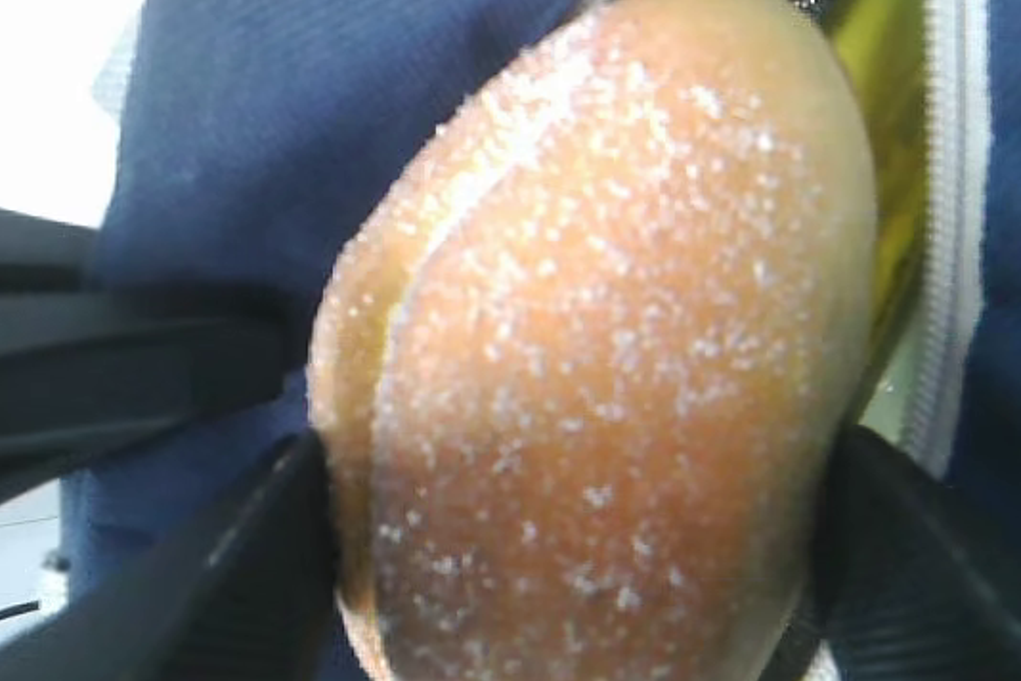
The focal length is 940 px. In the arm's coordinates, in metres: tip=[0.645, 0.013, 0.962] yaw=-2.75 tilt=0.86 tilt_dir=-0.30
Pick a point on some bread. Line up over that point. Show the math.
Bread: at (597, 393)
Where the gripper would land: (573, 495)
Error right in the picture ≈ 0.023 m
Error up in the picture ≈ 0.013 m
Picture right, in the arm's axes = (cos(yaw), sin(yaw)) = (cos(-2.75), sin(-2.75)) = (-0.924, -0.382)
Picture up, in the arm's axes = (-sin(yaw), cos(yaw)) = (0.382, -0.924)
Move = error right · picture right + error up · picture up = 0.023 · (-0.924, -0.382) + 0.013 · (0.382, -0.924) = (-0.016, -0.021) m
New position = tip + move = (0.645, 0.013) + (-0.016, -0.021) = (0.629, -0.008) m
Length of the move = √((-0.016)² + (-0.021)²) = 0.026 m
Lined up before moving (within 0.02 m)? 0.026 ≥ 0.02, so no
